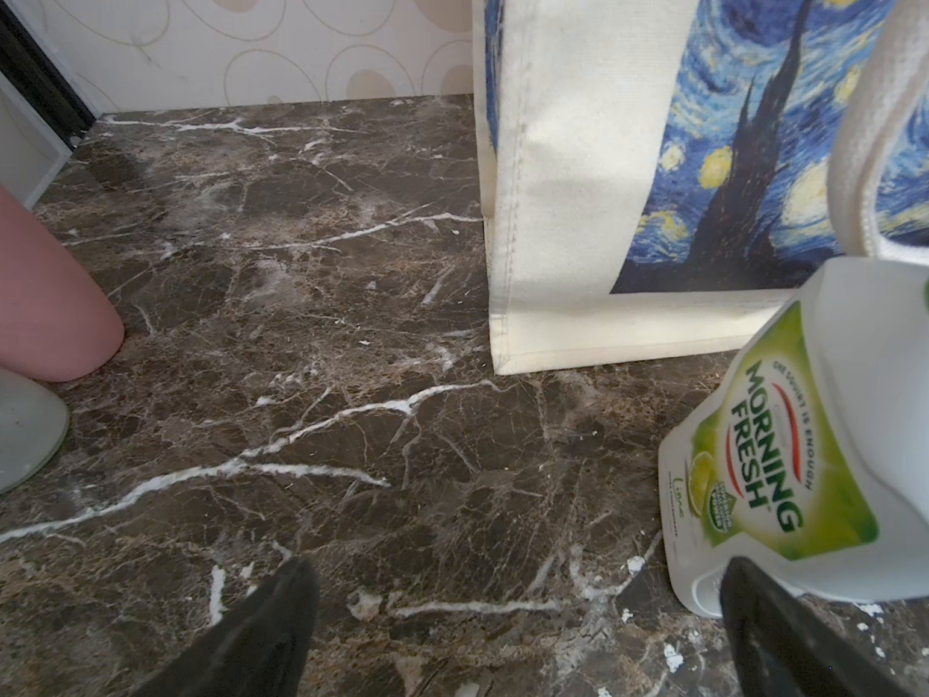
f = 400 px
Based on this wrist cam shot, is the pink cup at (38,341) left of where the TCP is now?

yes

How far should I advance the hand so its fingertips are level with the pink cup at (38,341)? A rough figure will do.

about 6in

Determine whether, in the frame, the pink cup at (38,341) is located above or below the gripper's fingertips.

above

